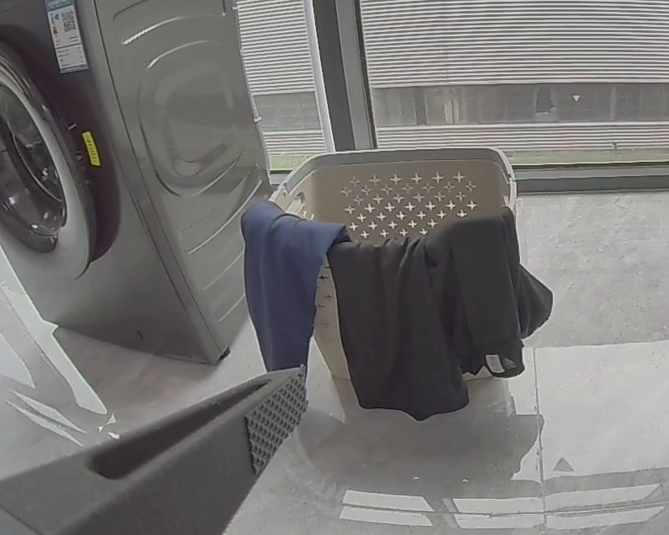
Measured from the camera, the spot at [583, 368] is 28.0 in away.
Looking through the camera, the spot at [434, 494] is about 24.9 in away.
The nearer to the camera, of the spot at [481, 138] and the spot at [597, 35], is the spot at [597, 35].
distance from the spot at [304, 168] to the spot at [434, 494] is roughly 22.6 in
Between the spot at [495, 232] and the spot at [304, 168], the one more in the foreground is the spot at [495, 232].
